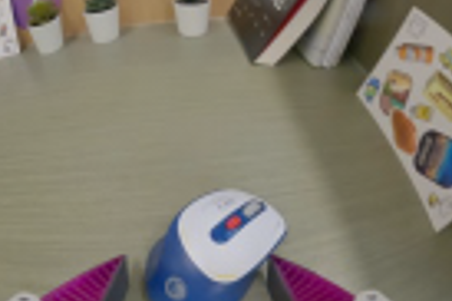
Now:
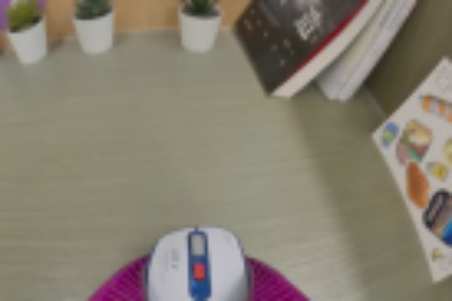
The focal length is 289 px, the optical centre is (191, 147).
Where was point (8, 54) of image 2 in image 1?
[30, 49]
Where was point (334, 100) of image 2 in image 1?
[319, 67]
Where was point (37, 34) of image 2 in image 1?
[54, 28]
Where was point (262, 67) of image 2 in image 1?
[248, 43]
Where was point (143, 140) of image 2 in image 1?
[136, 100]
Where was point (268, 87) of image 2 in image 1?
[253, 57]
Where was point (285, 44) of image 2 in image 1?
[264, 18]
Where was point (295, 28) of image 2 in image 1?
[272, 3]
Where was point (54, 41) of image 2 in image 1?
[69, 36]
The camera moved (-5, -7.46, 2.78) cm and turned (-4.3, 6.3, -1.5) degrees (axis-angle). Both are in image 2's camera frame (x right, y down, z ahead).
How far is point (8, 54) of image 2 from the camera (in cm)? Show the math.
Same point in image 1: (30, 49)
Lens distortion: too large to triangulate
Depth by eye ≈ 38.2 cm
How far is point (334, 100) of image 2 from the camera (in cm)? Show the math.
Same point in image 1: (319, 67)
Lens distortion: too large to triangulate
Depth by eye ≈ 35.6 cm
